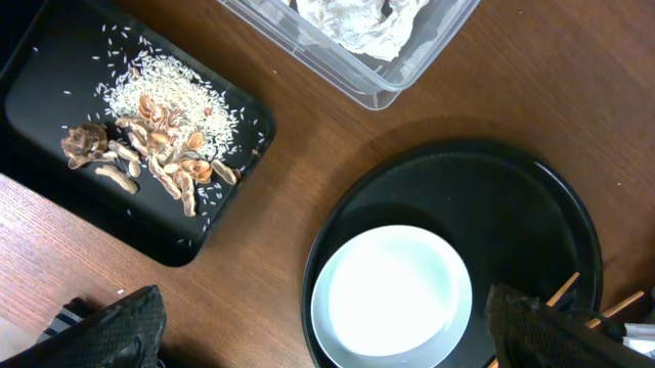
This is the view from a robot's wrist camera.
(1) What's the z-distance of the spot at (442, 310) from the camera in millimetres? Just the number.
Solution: 399
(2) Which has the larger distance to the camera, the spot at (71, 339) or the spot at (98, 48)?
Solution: spot at (98, 48)
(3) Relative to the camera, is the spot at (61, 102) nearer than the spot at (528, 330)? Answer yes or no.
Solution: No
